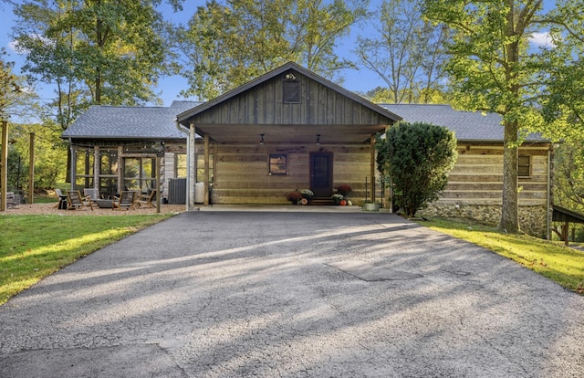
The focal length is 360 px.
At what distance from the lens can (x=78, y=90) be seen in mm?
29953

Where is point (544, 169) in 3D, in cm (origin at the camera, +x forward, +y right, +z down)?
(1717, 1203, -94)

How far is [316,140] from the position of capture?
16953 millimetres

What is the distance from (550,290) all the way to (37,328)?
219 inches

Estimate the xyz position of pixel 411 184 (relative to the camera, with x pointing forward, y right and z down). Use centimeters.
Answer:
(1131, 374, -13)

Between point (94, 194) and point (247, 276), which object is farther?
point (94, 194)

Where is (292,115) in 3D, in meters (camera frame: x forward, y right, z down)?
(12.70, 0.02, -2.59)

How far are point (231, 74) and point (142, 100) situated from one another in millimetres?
7236

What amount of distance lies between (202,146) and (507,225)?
44.9 ft

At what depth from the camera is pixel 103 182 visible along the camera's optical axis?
65.0ft

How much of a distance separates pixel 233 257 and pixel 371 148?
402 inches

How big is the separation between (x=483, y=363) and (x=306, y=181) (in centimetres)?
1542

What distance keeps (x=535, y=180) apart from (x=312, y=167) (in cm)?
1061

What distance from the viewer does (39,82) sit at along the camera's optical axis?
26859 millimetres

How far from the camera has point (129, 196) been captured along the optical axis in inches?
586

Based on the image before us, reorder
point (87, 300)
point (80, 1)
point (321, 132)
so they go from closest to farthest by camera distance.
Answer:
1. point (87, 300)
2. point (321, 132)
3. point (80, 1)

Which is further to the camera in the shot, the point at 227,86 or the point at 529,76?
the point at 227,86

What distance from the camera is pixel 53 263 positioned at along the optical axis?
5.28 m

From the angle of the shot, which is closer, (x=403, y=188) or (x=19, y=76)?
(x=403, y=188)

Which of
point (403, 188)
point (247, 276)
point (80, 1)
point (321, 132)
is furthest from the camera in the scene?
point (80, 1)

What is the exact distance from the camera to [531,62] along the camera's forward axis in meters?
11.4

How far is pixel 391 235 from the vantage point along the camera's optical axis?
8.31 metres

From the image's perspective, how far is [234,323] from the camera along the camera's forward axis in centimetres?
324
